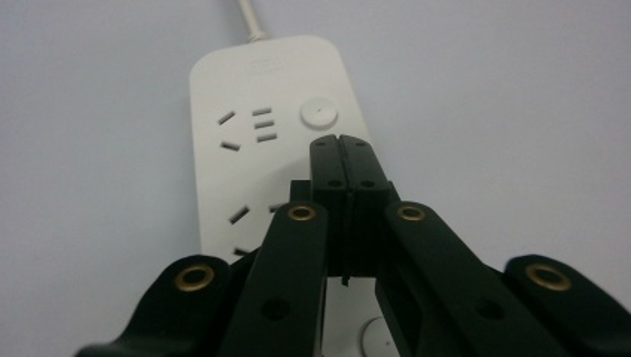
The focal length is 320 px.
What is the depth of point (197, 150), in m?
0.129
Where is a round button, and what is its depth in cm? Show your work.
Position in the image: (319, 110)
Edges: (301, 114), (337, 114)
Apparent size = 337 − 301 = 36 px
Real size ≈ 1.4 cm
Depth = focal length × real size / apparent size = 320 × 1.4 / 36 = 12.4 cm
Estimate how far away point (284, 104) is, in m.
0.136
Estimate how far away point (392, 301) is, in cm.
7.6
